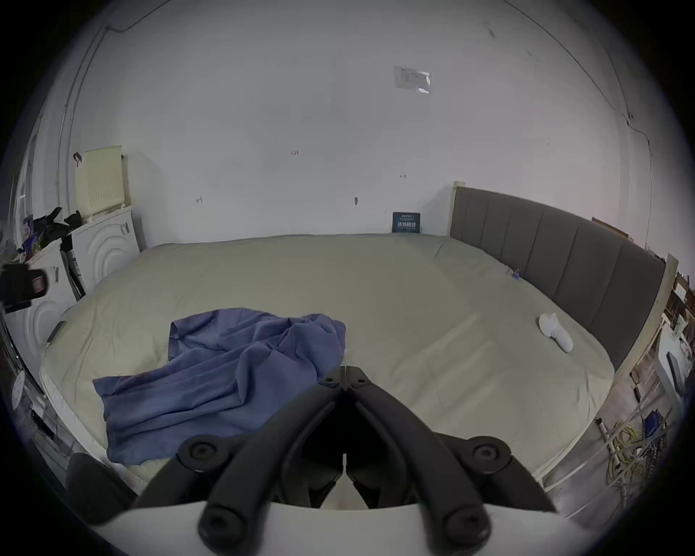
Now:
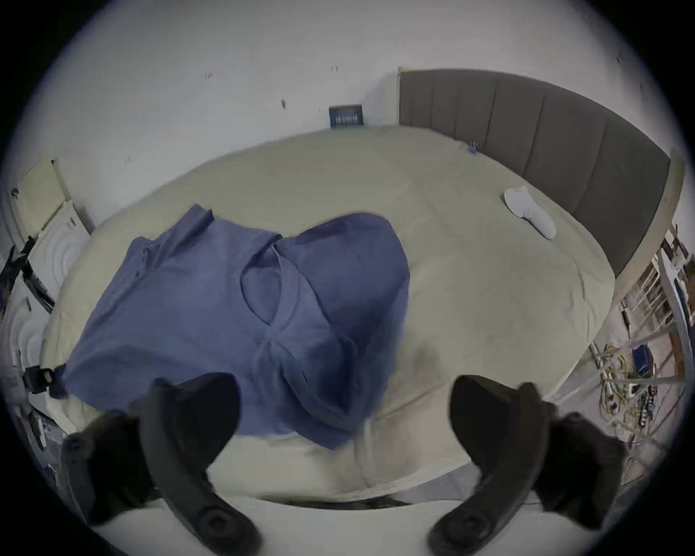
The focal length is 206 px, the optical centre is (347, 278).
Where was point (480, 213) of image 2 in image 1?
[520, 336]
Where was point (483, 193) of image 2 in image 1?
[522, 317]
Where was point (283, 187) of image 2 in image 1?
[363, 288]
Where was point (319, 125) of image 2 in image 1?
[382, 227]
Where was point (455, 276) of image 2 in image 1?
[504, 386]
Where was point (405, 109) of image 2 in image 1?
[458, 223]
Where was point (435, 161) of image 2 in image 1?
[485, 284]
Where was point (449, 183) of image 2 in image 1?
[497, 308]
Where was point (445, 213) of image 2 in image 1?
[496, 336]
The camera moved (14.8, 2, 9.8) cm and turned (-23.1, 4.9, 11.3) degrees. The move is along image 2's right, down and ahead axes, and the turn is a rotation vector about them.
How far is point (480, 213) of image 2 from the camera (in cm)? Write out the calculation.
Match in image 1: (520, 336)
Lens distortion: too large to triangulate
Depth ≈ 33.6 cm
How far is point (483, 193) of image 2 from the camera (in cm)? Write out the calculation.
Match in image 1: (522, 317)
Lens distortion: too large to triangulate
Depth ≈ 37.9 cm
